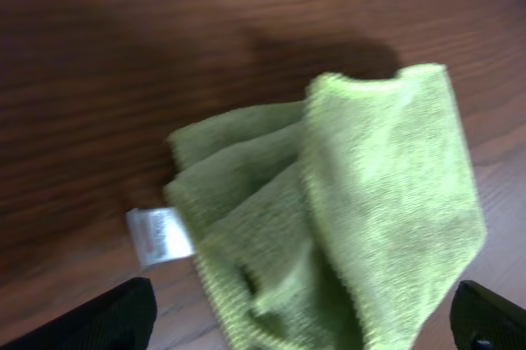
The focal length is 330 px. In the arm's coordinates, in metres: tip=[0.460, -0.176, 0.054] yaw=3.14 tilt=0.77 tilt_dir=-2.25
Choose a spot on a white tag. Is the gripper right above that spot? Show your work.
White tag: at (162, 243)
Where the gripper would land: (273, 286)
Error right in the image ≈ -0.028 m
Error up in the image ≈ 0.011 m
Image right, in the arm's axes = (cos(yaw), sin(yaw)) = (cos(3.14), sin(3.14)) = (-1.000, 0.002)
Image up, in the arm's axes = (-sin(yaw), cos(yaw)) = (-0.002, -1.000)
Move = error right × image right + error up × image up = -0.028 × (-1.000, 0.002) + 0.011 × (-0.002, -1.000) = (0.028, -0.011) m
New position = tip + move = (0.460, -0.176) + (0.028, -0.011) = (0.488, -0.187) m
Length of the move = √(0.028² + (-0.011)²) = 0.030 m
Lined up (within 0.02 m)? 0.030 ≥ 0.02, so no
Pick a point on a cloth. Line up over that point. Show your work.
Cloth: at (321, 191)
Where the gripper would land: (273, 286)
Error right in the image ≈ 0.016 m
Error up in the image ≈ 0.032 m
Image right, in the arm's axes = (cos(yaw), sin(yaw)) = (cos(3.14), sin(3.14)) = (-1.000, 0.002)
Image up, in the arm's axes = (-sin(yaw), cos(yaw)) = (-0.002, -1.000)
Move = error right × image right + error up × image up = 0.016 × (-1.000, 0.002) + 0.032 × (-0.002, -1.000) = (-0.016, -0.032) m
New position = tip + move = (0.460, -0.176) + (-0.016, -0.032) = (0.444, -0.208) m
Length of the move = √((-0.016)² + (-0.032)²) = 0.036 m
Already lined up (within 0.02 m)? 0.036 ≥ 0.02, so no
